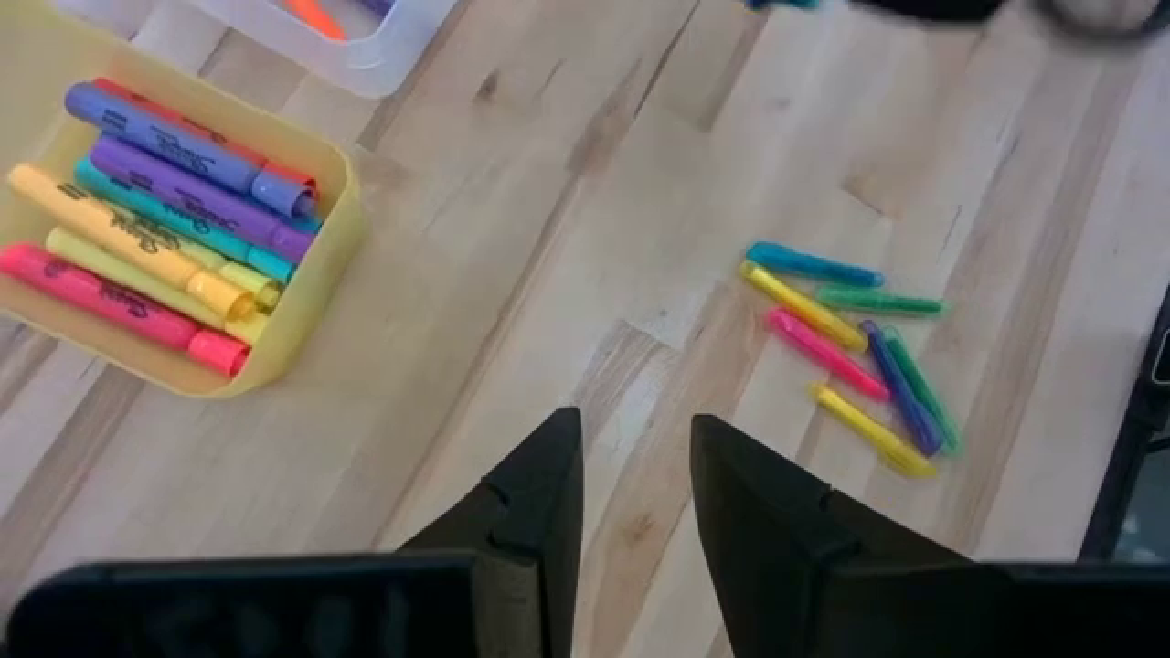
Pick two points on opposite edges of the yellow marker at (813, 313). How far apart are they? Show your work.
Actual span ≈ 8.8 cm
Opposite edges: (741, 267), (865, 347)
Apparent span = sqrt((865 - 741)^2 + (347 - 267)^2) = 148 px
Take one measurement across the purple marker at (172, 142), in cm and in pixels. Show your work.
Actual span ≈ 12.8 cm
Opposite edges: (67, 93), (313, 207)
Apparent span = sqrt((313 - 67)^2 + (207 - 93)^2) = 271 px
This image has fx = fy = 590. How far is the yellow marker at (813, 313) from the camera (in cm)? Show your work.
Depth = focal length * actual span / apparent span = 590 * 8.8 / 148 = 35.1 cm
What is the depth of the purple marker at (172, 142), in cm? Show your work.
Depth = focal length * actual span / apparent span = 590 * 12.8 / 271 = 27.9 cm
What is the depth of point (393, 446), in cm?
31.3
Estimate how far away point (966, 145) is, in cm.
38.3
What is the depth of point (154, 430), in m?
0.30
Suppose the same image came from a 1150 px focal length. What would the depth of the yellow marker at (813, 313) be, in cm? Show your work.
Depth = focal length * actual span / apparent span = 1150 * 8.8 / 148 = 68.4 cm
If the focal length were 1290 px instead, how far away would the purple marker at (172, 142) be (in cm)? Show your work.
Depth = focal length * actual span / apparent span = 1290 * 12.8 / 271 = 60.9 cm
